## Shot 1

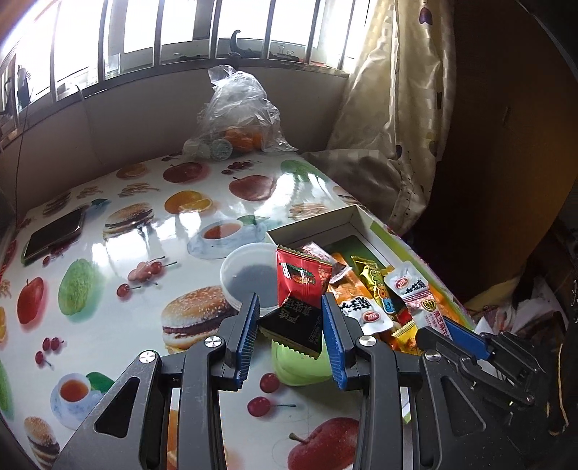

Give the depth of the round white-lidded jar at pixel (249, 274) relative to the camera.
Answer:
approximately 180 millimetres
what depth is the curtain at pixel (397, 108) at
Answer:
approximately 479 millimetres
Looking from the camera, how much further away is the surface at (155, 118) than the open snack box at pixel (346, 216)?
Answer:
approximately 81 millimetres
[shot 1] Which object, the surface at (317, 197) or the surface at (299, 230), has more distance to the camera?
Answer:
the surface at (317, 197)
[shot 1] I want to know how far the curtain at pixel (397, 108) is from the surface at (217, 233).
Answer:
approximately 571 millimetres
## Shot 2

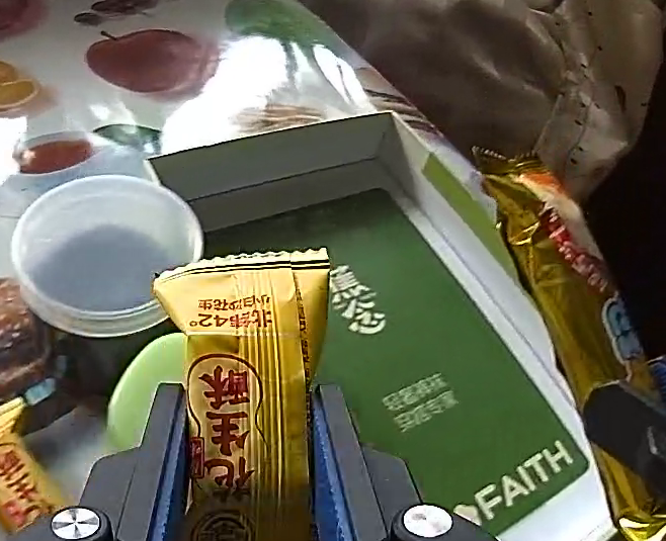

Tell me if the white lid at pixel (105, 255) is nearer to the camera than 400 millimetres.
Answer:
yes
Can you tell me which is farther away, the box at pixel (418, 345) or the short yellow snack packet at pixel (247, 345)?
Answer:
the box
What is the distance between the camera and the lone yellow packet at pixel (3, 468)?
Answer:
approximately 186 millimetres
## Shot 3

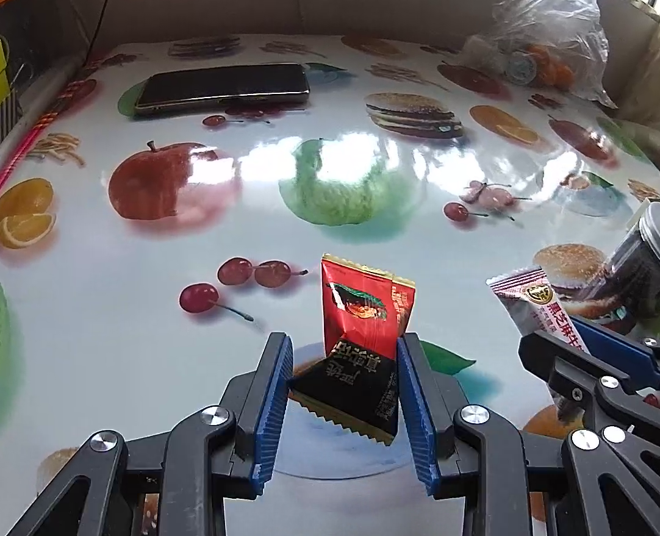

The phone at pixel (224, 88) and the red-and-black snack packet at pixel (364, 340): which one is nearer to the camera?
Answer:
the red-and-black snack packet
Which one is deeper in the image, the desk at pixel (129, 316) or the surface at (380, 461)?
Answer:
the desk at pixel (129, 316)
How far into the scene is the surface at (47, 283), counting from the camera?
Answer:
approximately 177 millimetres
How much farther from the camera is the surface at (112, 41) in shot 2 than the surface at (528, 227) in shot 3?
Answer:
153 millimetres
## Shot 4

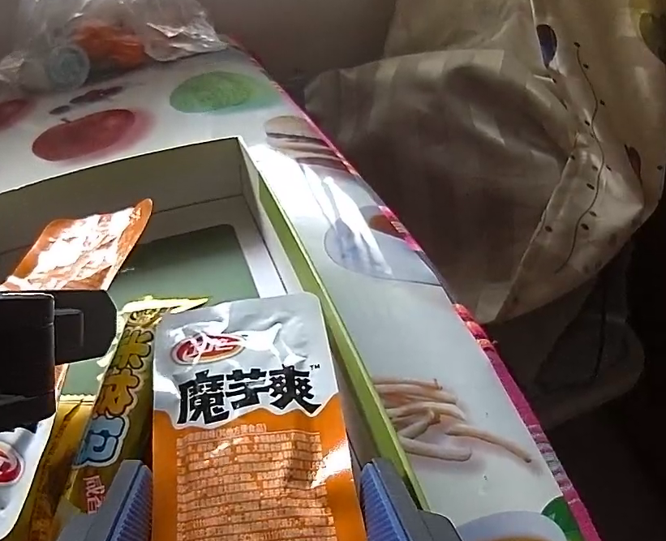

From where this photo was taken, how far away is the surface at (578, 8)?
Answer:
approximately 412 millimetres
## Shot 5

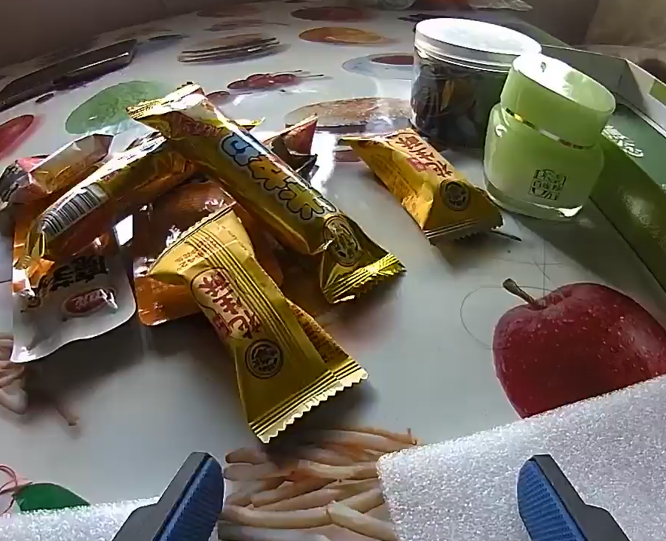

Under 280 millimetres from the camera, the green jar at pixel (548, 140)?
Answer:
yes
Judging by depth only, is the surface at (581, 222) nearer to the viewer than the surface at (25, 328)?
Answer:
no
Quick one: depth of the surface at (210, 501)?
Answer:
approximately 100 millimetres
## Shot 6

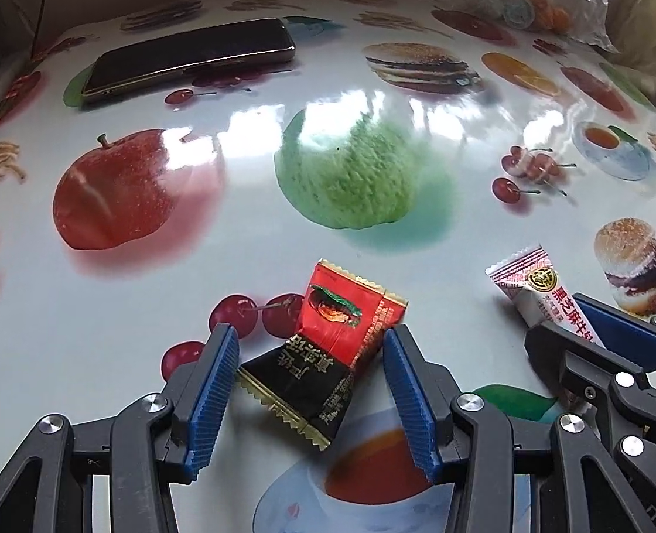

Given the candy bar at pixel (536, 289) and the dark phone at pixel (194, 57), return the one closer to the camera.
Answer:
the candy bar
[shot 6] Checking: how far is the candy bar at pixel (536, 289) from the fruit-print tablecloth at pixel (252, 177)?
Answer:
approximately 136 millimetres
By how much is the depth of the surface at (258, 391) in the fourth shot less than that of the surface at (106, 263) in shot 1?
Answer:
90 millimetres
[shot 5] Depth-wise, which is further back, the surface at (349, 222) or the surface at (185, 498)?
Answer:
the surface at (349, 222)
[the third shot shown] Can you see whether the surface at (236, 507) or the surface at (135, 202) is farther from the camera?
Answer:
the surface at (135, 202)
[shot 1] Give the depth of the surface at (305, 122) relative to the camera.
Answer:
approximately 624 millimetres
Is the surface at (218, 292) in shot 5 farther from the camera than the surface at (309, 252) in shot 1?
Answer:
no
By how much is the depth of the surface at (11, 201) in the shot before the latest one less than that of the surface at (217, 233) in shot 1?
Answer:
87 millimetres
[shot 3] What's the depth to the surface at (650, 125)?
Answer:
approximately 538 millimetres
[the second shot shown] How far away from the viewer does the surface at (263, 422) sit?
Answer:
approximately 109 millimetres
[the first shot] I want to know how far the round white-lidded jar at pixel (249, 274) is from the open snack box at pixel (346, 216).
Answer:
approximately 190 millimetres
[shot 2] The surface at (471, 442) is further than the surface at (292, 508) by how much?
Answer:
approximately 155 millimetres
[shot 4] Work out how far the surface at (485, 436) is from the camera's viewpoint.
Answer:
approximately 160 millimetres
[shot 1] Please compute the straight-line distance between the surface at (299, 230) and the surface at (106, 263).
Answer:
approximately 266 millimetres
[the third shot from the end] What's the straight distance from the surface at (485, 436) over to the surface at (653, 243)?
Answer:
approximately 607 millimetres
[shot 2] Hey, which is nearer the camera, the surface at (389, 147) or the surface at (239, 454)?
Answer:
the surface at (239, 454)
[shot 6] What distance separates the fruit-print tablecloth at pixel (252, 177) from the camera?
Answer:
approximately 166 millimetres
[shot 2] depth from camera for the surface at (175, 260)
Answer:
approximately 214 millimetres
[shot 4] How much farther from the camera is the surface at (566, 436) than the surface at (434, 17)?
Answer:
approximately 111 millimetres
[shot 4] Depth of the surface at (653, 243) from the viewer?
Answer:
approximately 601 millimetres
